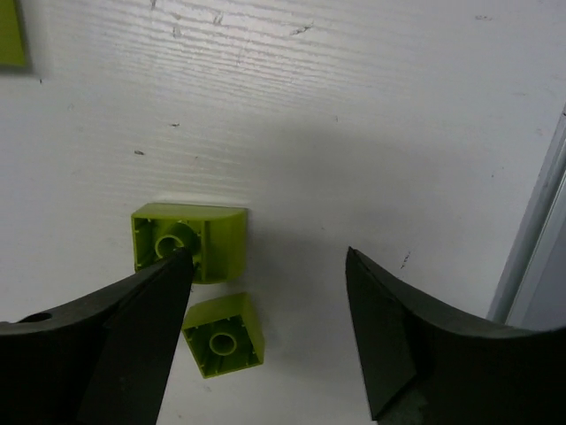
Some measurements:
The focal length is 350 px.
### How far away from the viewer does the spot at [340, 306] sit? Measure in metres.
0.188 metres.

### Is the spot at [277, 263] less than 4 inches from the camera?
no

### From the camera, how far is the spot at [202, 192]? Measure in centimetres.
16.9 centimetres, roughly.

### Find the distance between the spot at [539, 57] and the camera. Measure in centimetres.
The spot at [539, 57] sits about 15.1 centimetres away.

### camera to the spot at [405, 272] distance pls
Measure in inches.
It's 7.2 inches away.

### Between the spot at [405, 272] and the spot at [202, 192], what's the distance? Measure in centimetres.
That's roughly 11.2 centimetres.

